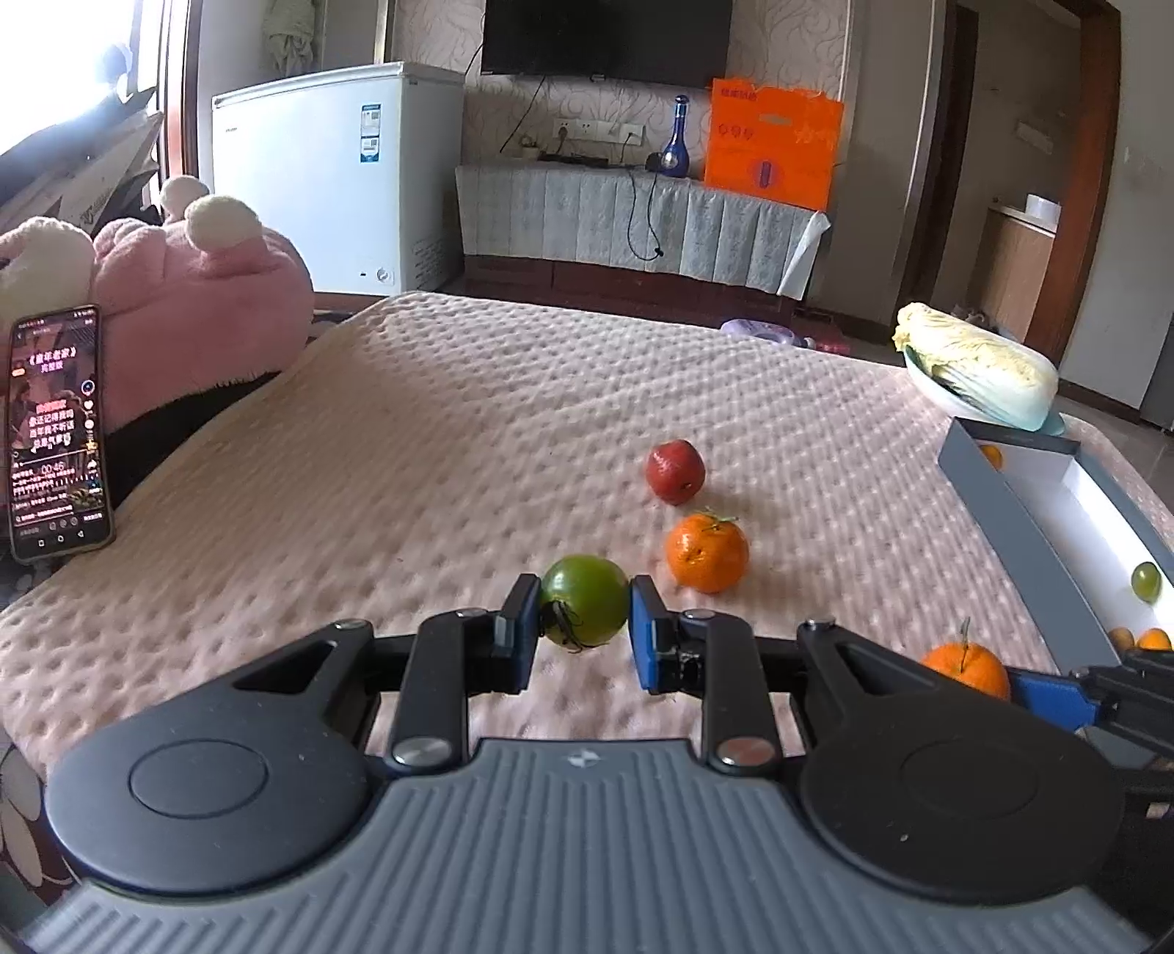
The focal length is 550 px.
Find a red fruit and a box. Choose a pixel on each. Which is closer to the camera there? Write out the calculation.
Red fruit: pixel (674, 472), depth ~ 29.9 cm
Box: pixel (772, 140), depth ~ 141.1 cm
Depths: 29.9 < 141.1
Closer to the camera: red fruit
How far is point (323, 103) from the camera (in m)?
1.323
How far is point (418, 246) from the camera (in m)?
1.707
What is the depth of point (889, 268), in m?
1.891
